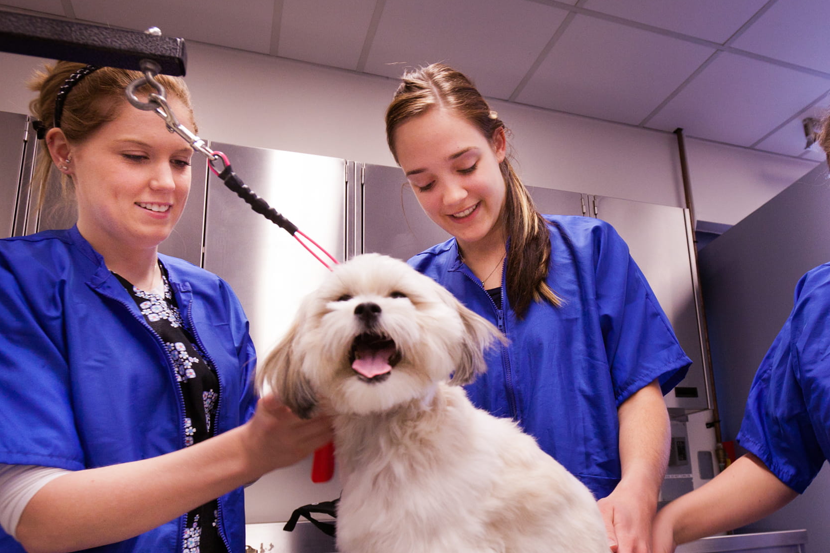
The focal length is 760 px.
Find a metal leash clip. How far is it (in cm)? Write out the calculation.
Position in the image: (167, 113)
Edge pixels: (138, 79), (220, 173)
Size in pixels = sqrt((220 - 138)^2 + (173 - 79)^2) = 125 px
True size: about 9.3 cm
Depth = focal length * true size / size in pixels = 760 * 9.3 / 125 = 56.5 cm
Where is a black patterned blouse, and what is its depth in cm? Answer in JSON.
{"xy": [200, 520], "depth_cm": 91.0}
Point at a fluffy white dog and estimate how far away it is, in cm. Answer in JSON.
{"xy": [455, 517], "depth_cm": 71.4}
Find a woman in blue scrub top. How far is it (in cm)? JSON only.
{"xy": [86, 442], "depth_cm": 80.3}
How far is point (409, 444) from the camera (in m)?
0.744
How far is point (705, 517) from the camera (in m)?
0.954
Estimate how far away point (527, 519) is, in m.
0.757
